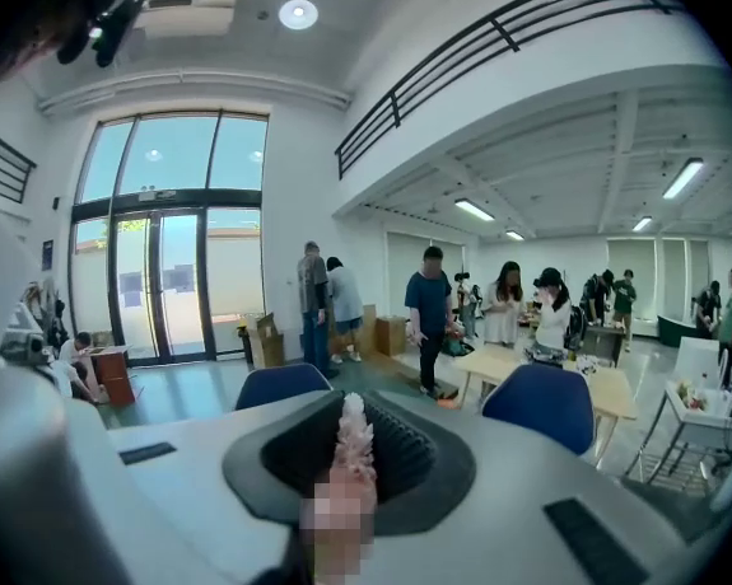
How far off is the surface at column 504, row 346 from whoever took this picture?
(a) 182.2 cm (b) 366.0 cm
a
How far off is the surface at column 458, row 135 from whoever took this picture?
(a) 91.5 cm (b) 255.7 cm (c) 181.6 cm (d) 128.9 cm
d
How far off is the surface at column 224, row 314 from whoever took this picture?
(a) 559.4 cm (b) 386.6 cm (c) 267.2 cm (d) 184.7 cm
c
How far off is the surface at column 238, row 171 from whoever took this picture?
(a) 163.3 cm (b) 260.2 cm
b
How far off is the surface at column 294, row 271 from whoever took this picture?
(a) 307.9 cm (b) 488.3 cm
a
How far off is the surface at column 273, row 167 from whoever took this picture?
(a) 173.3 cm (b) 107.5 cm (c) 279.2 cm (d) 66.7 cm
c
